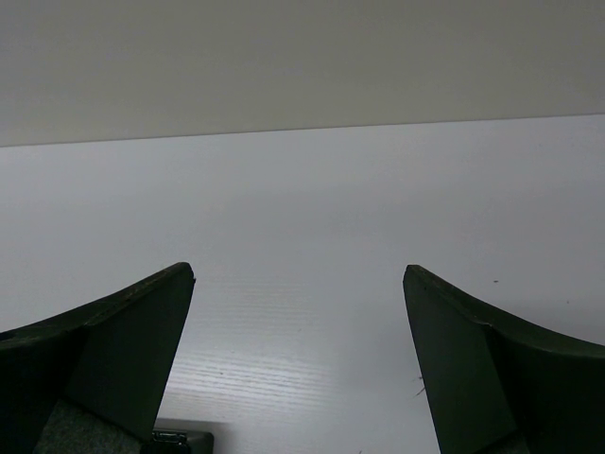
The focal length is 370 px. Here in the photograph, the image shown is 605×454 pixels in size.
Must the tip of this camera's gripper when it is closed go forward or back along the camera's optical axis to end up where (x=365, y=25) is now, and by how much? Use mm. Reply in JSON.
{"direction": "forward", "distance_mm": 157}

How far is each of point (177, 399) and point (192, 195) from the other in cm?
22.9

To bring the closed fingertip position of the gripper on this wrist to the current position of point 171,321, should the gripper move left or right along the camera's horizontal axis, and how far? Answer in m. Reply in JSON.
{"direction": "left", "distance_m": 0.042}

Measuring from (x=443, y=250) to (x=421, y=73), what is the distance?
6.95 inches

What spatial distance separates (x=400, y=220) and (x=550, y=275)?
153mm

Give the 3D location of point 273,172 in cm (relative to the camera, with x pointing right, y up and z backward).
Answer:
(-4.5, 6.2, -44.6)

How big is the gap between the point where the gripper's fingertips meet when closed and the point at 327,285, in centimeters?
24.8

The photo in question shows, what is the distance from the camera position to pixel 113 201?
18.57 inches

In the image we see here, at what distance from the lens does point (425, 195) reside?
405 millimetres

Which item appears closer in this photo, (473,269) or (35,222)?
(473,269)

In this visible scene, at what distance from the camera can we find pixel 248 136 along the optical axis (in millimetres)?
469

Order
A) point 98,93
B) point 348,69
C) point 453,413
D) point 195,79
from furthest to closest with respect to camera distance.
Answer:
point 98,93
point 195,79
point 348,69
point 453,413

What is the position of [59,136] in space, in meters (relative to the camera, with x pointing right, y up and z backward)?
(-0.345, 0.120, -0.502)

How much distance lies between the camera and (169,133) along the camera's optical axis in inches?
18.97

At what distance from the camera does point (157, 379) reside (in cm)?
11.7

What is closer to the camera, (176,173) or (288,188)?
(288,188)

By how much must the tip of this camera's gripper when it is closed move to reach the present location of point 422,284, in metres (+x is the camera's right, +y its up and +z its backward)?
(0.043, -0.001, 0.025)

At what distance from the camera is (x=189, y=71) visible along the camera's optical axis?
14.52 inches

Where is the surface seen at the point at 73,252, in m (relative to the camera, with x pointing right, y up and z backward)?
(-0.296, -0.035, -0.458)

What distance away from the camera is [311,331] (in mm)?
379

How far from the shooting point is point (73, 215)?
1.560ft

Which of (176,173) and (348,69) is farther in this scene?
(176,173)

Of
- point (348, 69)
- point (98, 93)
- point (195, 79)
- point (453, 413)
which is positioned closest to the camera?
point (453, 413)

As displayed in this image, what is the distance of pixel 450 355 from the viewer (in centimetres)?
9.9

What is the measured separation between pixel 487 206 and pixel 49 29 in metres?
0.452

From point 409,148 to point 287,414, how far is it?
0.312 metres

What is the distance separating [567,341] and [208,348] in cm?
37.2
